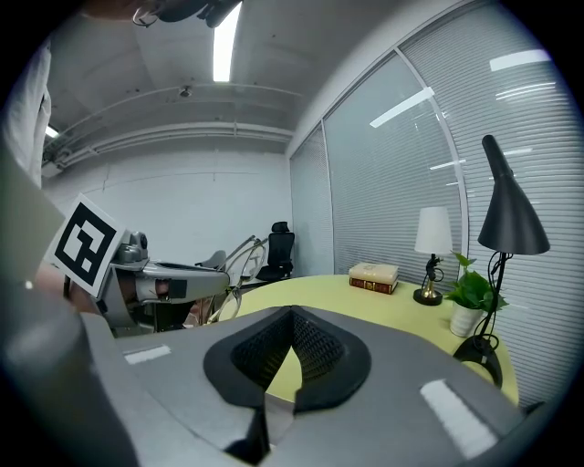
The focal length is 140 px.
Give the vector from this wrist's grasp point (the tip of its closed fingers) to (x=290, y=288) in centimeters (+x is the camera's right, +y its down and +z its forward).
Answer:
(0.2, 23.1, 60.4)

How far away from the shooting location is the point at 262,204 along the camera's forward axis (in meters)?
2.405

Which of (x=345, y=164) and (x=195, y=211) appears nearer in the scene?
(x=345, y=164)

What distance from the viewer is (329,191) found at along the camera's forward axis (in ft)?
4.581

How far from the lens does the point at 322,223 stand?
1.579 metres

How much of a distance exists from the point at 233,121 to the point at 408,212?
9.852ft

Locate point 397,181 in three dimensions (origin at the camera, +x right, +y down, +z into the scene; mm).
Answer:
(684, -349, 730)

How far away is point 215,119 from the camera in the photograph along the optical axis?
191.1 cm

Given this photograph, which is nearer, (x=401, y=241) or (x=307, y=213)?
(x=401, y=241)

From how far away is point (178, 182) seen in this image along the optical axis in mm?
1926

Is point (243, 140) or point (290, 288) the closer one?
point (290, 288)

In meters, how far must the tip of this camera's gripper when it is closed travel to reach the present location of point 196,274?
0.099

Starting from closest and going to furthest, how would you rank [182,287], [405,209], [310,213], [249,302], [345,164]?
1. [182,287]
2. [249,302]
3. [405,209]
4. [345,164]
5. [310,213]

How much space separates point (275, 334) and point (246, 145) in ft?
9.901

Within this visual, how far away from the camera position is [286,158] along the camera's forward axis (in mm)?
2553

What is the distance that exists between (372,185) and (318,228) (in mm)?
863

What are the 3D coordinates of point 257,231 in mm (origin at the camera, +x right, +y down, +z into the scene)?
(-595, -79, 2384)

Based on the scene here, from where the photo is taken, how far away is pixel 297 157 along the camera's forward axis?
2.100 meters

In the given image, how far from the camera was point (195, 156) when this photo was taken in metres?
2.014

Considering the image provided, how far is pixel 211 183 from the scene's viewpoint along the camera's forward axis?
2131 millimetres

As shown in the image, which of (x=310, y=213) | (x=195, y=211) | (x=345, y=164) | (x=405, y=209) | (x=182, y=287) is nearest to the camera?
(x=182, y=287)

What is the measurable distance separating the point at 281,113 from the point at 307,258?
2797 millimetres

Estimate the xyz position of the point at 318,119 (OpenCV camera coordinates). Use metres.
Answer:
(0.328, -1.438, 1.397)

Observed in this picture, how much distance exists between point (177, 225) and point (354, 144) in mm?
2716

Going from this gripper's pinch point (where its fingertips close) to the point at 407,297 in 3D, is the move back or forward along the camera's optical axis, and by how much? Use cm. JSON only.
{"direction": "forward", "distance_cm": 35.6}

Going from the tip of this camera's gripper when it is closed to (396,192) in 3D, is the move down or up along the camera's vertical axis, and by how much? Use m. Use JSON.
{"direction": "up", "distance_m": 0.332}

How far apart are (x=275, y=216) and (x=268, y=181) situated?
66.7cm
